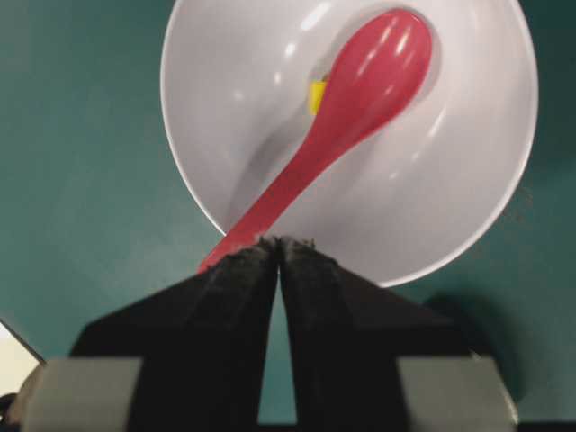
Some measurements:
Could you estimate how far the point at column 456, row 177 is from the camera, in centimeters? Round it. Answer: 25 centimeters
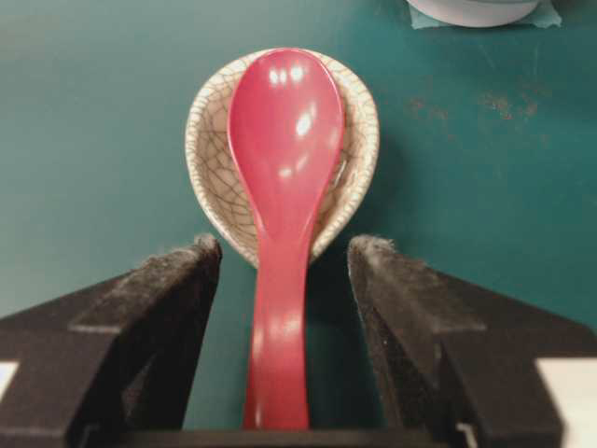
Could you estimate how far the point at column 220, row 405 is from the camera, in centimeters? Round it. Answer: 18 centimeters
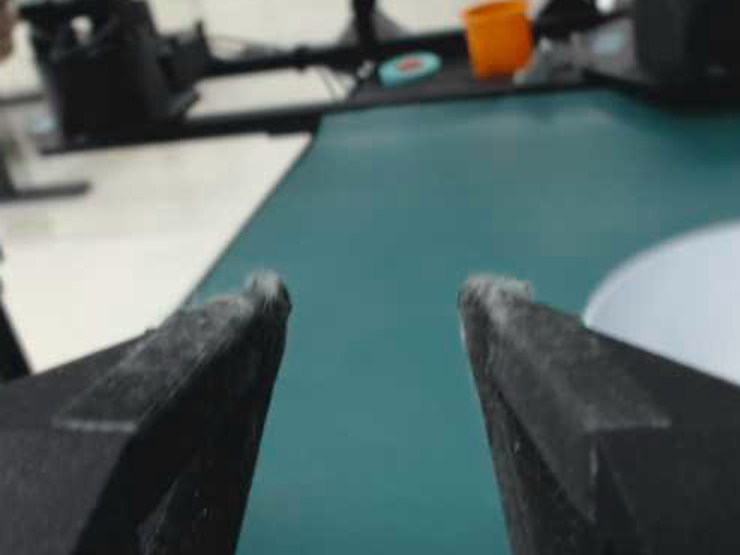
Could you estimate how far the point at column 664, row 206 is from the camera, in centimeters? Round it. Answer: 56 centimeters
